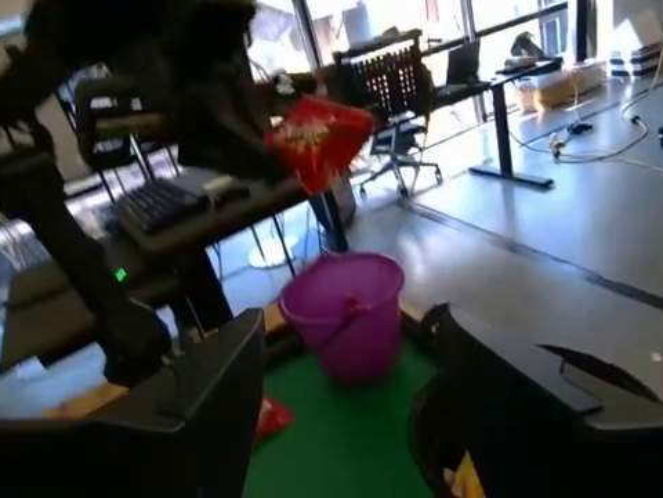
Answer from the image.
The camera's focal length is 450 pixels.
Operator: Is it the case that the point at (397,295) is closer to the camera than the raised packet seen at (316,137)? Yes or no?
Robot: No.
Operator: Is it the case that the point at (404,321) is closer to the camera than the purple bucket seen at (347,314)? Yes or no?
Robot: No.
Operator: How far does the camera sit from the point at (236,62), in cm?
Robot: 31.6 centimeters.
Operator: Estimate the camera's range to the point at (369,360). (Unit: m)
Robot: 0.566 meters.
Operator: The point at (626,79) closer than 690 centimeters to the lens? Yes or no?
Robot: Yes.
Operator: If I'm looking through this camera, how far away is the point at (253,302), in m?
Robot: 2.554 meters.
